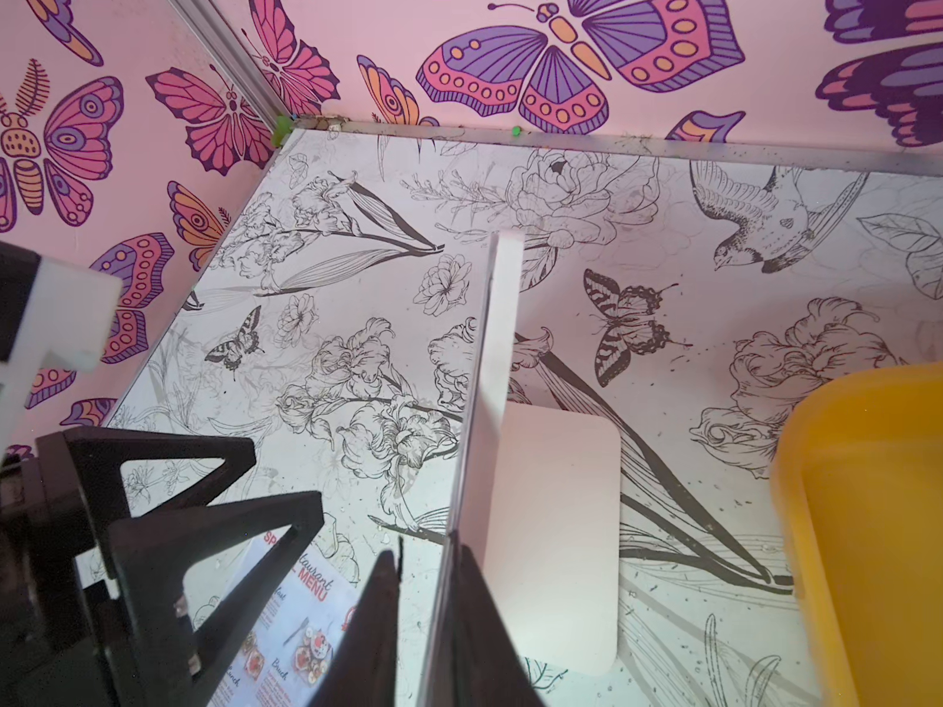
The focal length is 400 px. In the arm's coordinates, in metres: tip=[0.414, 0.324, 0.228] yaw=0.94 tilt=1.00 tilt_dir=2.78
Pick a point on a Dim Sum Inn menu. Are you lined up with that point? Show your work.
Dim Sum Inn menu: pixel (288, 649)
Spot straight below the gripper: (540, 573)
Error right in the picture ~ -0.203 m
Error up in the picture ~ -0.052 m
Picture right, in the arm's axes = (cos(yaw), sin(yaw)) = (cos(0.94), sin(0.94)) = (0.590, 0.808)
Picture up, in the arm's axes = (-sin(yaw), cos(yaw)) = (-0.808, 0.590)
Move = error right * picture right + error up * picture up = -0.203 * (0.590, 0.808) + (-0.052) * (-0.808, 0.590) = (-0.078, -0.195) m
Goal = tip + move = (0.414, 0.324) + (-0.078, -0.195) = (0.336, 0.129) m
Length of the move = sqrt((-0.078)**2 + (-0.195)**2) = 0.210 m
Lined up (within 0.02 m)? 0.210 >= 0.02, so no
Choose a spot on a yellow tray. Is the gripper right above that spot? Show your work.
Yellow tray: pixel (886, 462)
Spot straight below the gripper: (540, 573)
Error right in the picture ~ 0.196 m
Error up in the picture ~ 0.054 m
Picture right, in the arm's axes = (cos(yaw), sin(yaw)) = (cos(0.94), sin(0.94)) = (0.590, 0.808)
Picture up, in the arm's axes = (-sin(yaw), cos(yaw)) = (-0.808, 0.590)
Move = error right * picture right + error up * picture up = 0.196 * (0.590, 0.808) + 0.054 * (-0.808, 0.590) = (0.072, 0.190) m
Goal = tip + move = (0.414, 0.324) + (0.072, 0.190) = (0.486, 0.514) m
Length of the move = sqrt(0.072**2 + 0.190**2) = 0.203 m
Lined up (within 0.02 m)? 0.203 >= 0.02, so no
